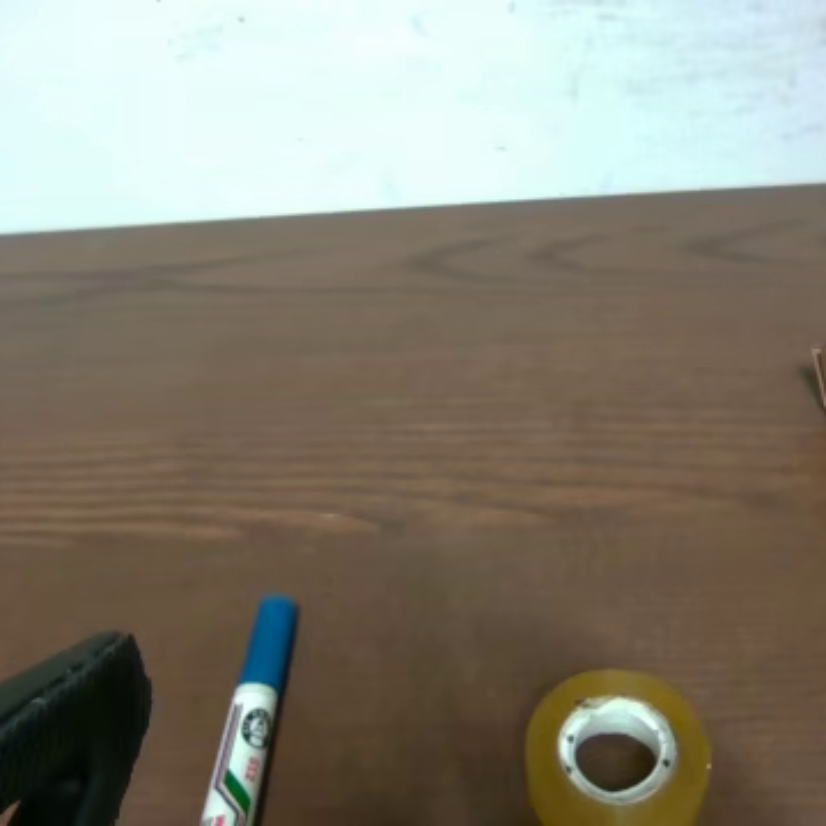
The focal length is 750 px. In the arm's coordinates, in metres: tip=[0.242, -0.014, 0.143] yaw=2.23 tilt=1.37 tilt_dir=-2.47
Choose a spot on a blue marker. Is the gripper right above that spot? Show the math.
Blue marker: pixel (246, 733)
Spot straight below the gripper: below the picture
Offset right in the picture ~ -0.084 m
Offset up in the picture ~ 0.073 m
Picture right, in the arm's axes = (cos(yaw), sin(yaw)) = (cos(2.23), sin(2.23)) = (-0.612, 0.790)
Picture up, in the arm's axes = (-sin(yaw), cos(yaw)) = (-0.790, -0.612)
Move = offset right * picture right + offset up * picture up = -0.084 * (-0.612, 0.790) + 0.073 * (-0.790, -0.612) = (-0.006, -0.111) m
Goal = tip + move = (0.242, -0.014) + (-0.006, -0.111) = (0.236, -0.125) m
Length of the move = sqrt((-0.006)**2 + (-0.111)**2) = 0.111 m
Lined up (within 0.02 m)? 0.111 >= 0.02, so no
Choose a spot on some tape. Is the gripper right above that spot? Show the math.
Tape: pixel (629, 703)
Spot straight below the gripper: below the picture
Offset right in the picture ~ 0.039 m
Offset up in the picture ~ 0.077 m
Picture right, in the arm's axes = (cos(yaw), sin(yaw)) = (cos(2.23), sin(2.23)) = (-0.612, 0.790)
Picture up, in the arm's axes = (-sin(yaw), cos(yaw)) = (-0.790, -0.612)
Move = offset right * picture right + offset up * picture up = 0.039 * (-0.612, 0.790) + 0.077 * (-0.790, -0.612) = (-0.085, -0.016) m
Goal = tip + move = (0.242, -0.014) + (-0.085, -0.016) = (0.157, -0.030) m
Length of the move = sqrt((-0.085)**2 + (-0.016)**2) = 0.086 m
Lined up (within 0.02 m)? 0.086 >= 0.02, so no
